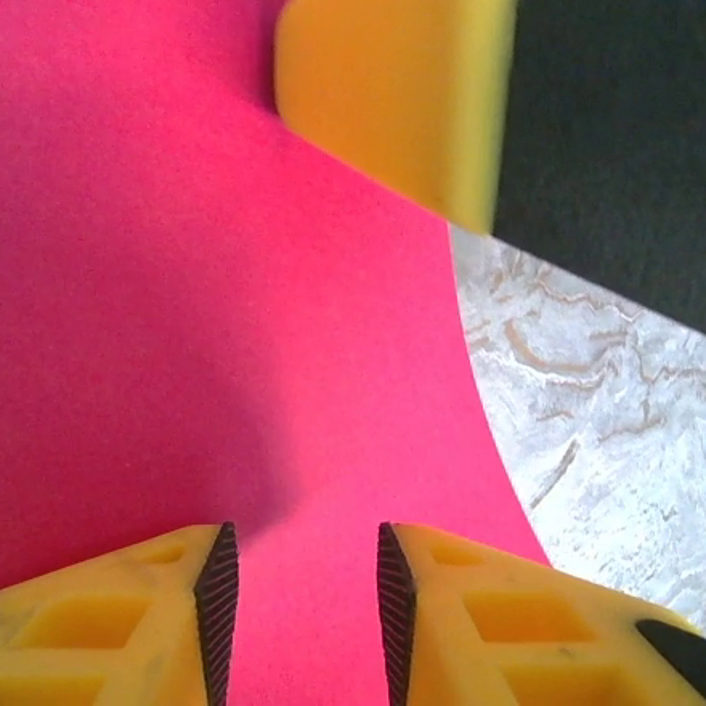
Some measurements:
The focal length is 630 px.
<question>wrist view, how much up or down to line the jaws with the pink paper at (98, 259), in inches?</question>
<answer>up 1.8 inches</answer>
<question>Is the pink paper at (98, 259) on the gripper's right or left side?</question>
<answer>left</answer>
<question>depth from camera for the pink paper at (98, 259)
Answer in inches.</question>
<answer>3.0 inches</answer>
